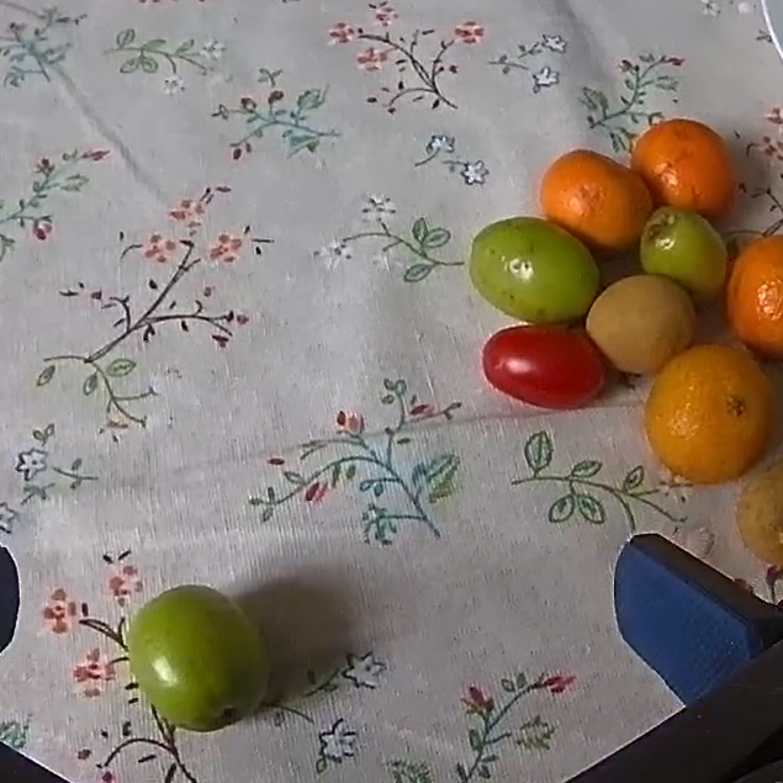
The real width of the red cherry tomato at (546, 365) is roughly 0.021 m.
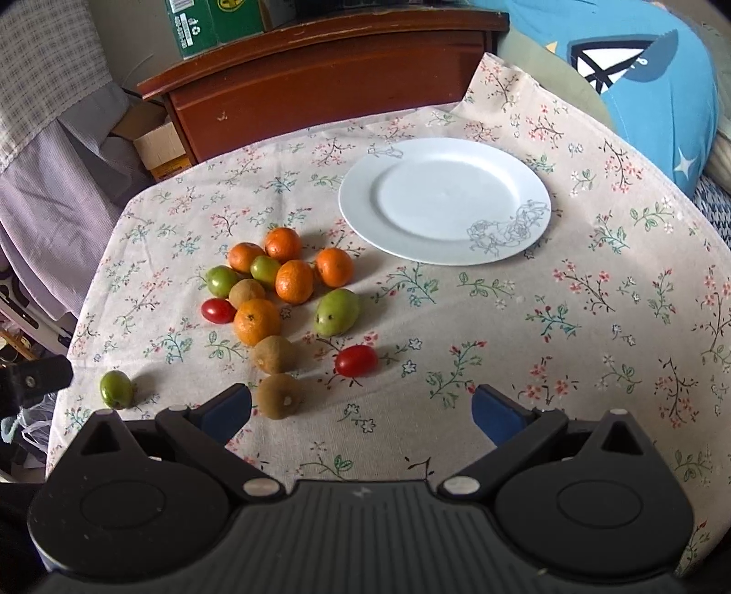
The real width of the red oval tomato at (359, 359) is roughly 0.028 m.
